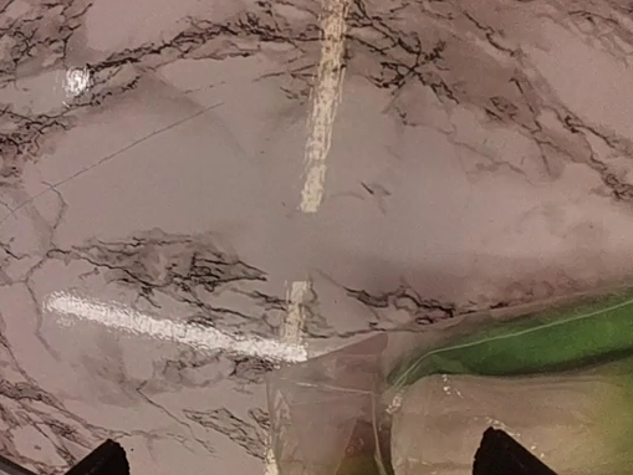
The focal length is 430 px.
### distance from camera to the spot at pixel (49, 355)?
0.235 metres

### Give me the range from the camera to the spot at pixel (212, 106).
0.194 metres

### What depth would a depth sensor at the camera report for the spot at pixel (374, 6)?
0.178 metres

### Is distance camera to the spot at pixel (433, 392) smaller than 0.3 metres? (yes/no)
yes

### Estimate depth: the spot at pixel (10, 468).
0.269 metres

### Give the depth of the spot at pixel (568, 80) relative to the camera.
0.173 metres

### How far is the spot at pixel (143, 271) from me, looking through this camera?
0.215 metres

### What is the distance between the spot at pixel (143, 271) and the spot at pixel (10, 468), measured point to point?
0.258 metres

